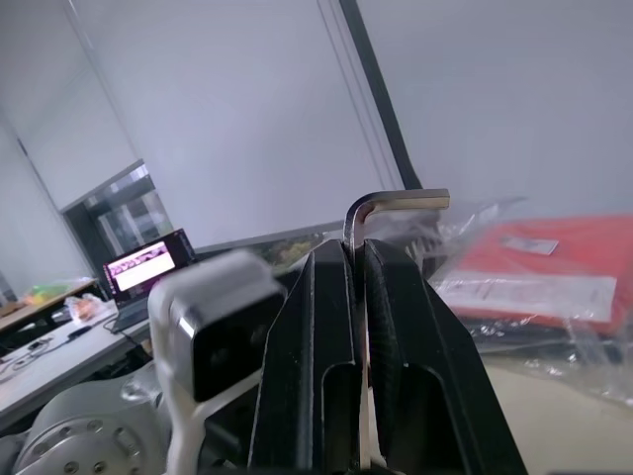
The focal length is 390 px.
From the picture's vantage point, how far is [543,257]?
426mm

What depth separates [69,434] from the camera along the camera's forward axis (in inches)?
6.94

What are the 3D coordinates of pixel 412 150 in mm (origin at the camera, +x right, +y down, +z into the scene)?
(230, -196, 898)

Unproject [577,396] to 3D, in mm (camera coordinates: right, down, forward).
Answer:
(207, 125, 302)

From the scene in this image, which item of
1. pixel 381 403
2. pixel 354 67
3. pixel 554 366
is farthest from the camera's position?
pixel 354 67

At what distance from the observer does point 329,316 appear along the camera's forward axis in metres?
0.07

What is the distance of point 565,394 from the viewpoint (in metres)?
0.31

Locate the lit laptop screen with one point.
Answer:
(144, 267)

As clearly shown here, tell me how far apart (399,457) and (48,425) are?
18.2 cm

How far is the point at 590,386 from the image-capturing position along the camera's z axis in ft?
1.00

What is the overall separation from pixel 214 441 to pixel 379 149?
943 millimetres

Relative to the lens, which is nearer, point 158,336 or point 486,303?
point 158,336

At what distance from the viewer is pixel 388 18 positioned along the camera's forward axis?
0.82 meters

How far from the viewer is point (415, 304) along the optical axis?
0.228 feet

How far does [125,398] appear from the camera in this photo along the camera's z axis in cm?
19.5

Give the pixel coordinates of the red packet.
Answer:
(555, 265)

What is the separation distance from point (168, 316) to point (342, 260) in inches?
3.02

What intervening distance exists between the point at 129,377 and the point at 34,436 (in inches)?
1.95

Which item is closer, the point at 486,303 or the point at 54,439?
the point at 54,439
